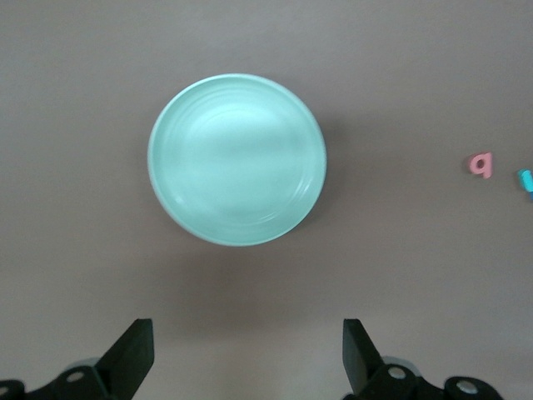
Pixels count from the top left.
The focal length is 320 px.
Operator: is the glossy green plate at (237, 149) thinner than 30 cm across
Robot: Yes.
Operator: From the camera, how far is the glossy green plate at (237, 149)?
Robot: 0.374 m.
